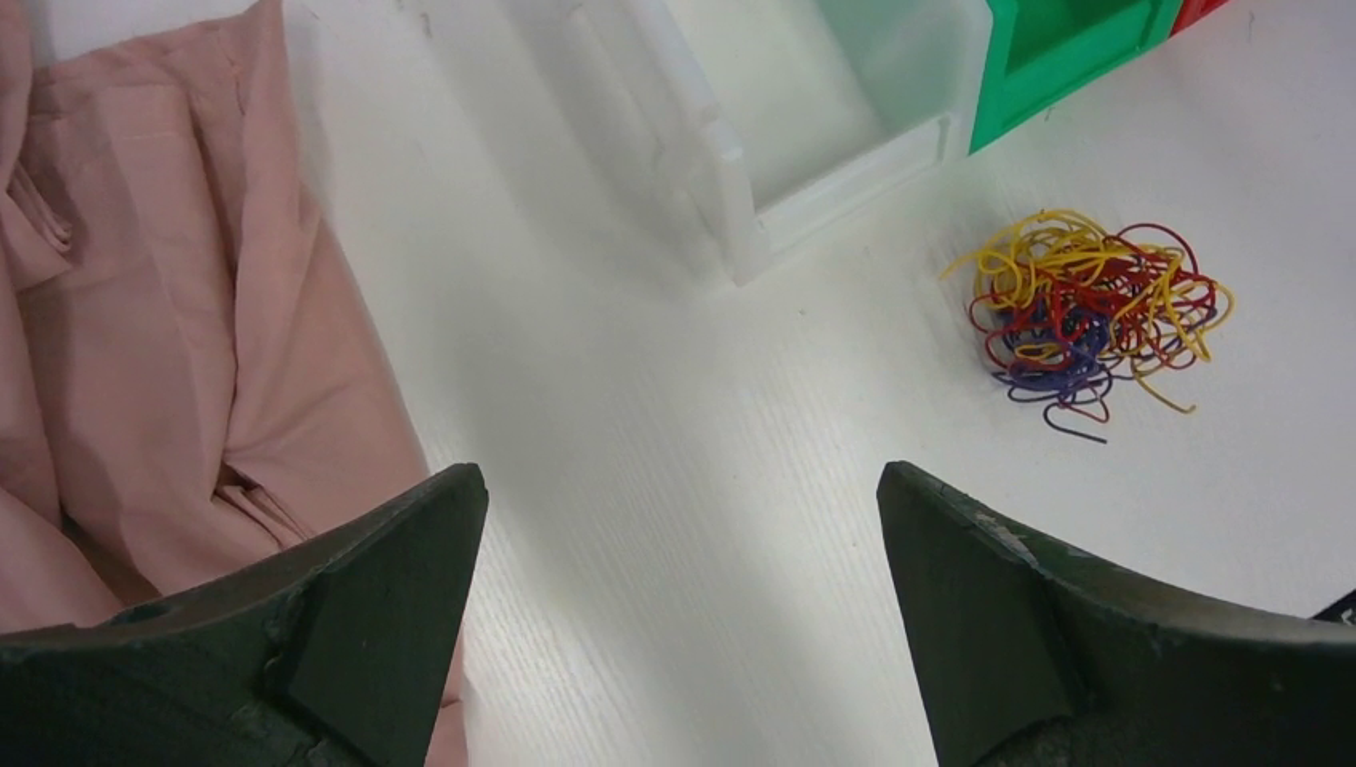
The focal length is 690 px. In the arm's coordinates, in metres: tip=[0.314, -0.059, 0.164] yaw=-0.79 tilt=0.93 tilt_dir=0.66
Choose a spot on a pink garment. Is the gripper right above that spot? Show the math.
Pink garment: pixel (210, 435)
Going straight down, the gripper lands at: (627, 441)
Offset right in the image ~ -0.150 m
Offset up in the image ~ 0.006 m
Image right, in the arm's axes = (cos(yaw), sin(yaw)) = (cos(-0.79), sin(-0.79)) = (0.704, -0.710)
Image up, in the arm's axes = (-sin(yaw), cos(yaw)) = (0.710, 0.704)
Move = offset right * image right + offset up * image up = -0.150 * (0.704, -0.710) + 0.006 * (0.710, 0.704) = (-0.101, 0.111) m
New position = tip + move = (0.314, -0.059) + (-0.101, 0.111) = (0.213, 0.052) m
Length of the move = sqrt((-0.101)**2 + 0.111**2) = 0.150 m
Lined up (within 0.02 m)? 0.150 >= 0.02, so no
